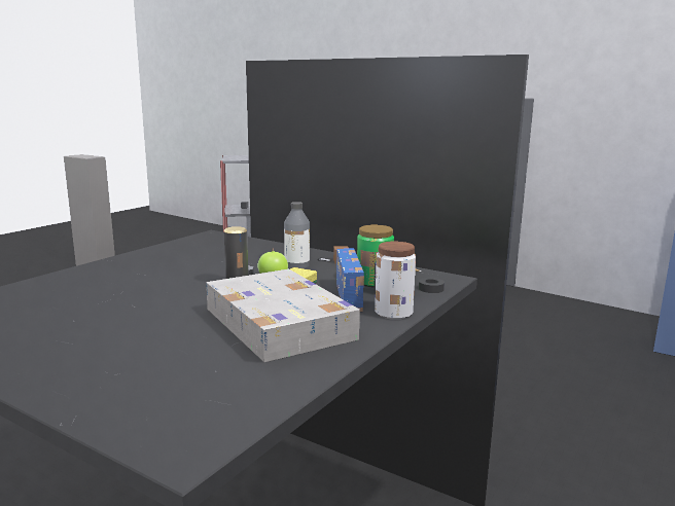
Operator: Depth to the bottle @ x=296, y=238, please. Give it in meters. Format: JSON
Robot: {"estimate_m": 1.50}
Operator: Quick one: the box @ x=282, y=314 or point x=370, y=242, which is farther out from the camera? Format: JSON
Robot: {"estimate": "point x=370, y=242"}
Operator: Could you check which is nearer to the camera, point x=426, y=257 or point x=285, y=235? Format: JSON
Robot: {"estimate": "point x=285, y=235"}
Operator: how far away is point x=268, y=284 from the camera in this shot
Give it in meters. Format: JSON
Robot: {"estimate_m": 1.21}
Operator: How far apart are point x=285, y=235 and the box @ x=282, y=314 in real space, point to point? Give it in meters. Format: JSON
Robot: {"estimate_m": 0.49}
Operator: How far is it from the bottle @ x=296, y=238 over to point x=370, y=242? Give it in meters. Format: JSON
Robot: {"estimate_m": 0.23}
